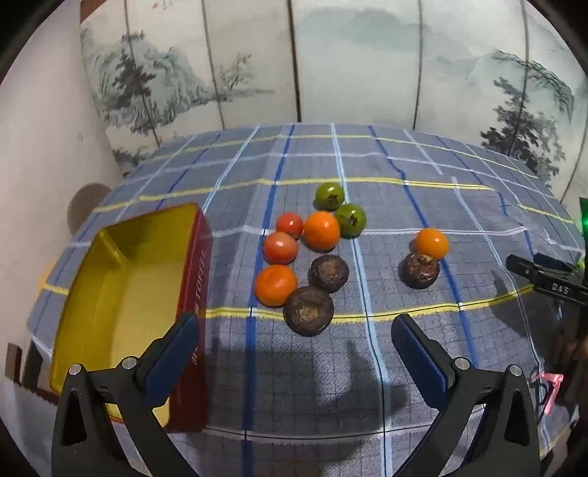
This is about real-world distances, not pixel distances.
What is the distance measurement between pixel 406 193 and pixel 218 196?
12.42 inches

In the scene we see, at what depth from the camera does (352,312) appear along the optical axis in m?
0.198

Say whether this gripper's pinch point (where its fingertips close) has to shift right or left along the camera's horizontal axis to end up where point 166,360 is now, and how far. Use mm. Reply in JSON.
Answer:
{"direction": "left", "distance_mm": 50}

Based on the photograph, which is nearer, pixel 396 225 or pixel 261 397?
pixel 261 397

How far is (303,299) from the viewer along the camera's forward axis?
18.4 cm

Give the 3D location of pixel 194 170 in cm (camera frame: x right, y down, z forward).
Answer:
(-24.0, -18.7, 48.2)

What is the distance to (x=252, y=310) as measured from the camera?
0.693ft

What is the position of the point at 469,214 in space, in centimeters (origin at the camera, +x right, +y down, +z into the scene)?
(27.6, -5.4, 27.6)

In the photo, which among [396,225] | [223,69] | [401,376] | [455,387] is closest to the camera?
[455,387]

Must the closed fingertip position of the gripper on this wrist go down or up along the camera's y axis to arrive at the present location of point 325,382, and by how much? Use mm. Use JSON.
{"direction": "down", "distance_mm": 72}

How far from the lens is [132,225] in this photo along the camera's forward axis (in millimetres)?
242

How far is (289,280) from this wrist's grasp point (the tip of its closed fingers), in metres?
0.071

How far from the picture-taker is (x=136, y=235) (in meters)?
0.254

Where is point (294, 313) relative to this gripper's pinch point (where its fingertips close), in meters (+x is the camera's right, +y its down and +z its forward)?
(0.000, 0.019, 0.050)

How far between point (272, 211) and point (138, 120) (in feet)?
4.590

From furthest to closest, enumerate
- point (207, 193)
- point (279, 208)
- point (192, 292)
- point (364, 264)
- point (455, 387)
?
point (207, 193) → point (279, 208) → point (364, 264) → point (192, 292) → point (455, 387)

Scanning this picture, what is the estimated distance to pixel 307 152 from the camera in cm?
46.8

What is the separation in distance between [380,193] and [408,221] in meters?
0.073

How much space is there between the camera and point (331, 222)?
233 mm

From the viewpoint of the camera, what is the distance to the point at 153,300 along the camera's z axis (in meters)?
0.229

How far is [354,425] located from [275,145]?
0.565 metres

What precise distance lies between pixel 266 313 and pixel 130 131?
1595mm

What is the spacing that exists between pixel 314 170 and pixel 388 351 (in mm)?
331

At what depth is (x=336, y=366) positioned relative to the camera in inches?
6.46

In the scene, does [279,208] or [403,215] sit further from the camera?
[279,208]

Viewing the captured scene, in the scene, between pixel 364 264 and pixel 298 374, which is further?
pixel 364 264

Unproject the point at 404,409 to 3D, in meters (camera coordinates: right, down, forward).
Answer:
(0.086, 0.126, 0.128)
